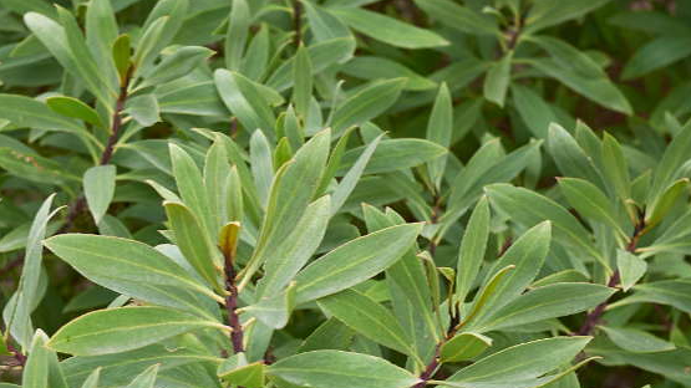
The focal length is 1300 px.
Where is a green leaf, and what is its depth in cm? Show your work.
Location: (123, 266)
Endpoints: (45, 240), (206, 292)
Size in the image = √((206 - 45)² + (292 - 240)²) = 169 px
Real size ≈ 6.6 cm
Depth = focal length · real size / size in the image = 1300 · 6.6 / 169 = 50.8 cm
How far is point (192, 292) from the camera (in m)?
0.53
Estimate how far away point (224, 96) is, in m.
0.68
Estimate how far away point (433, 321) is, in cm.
56.1
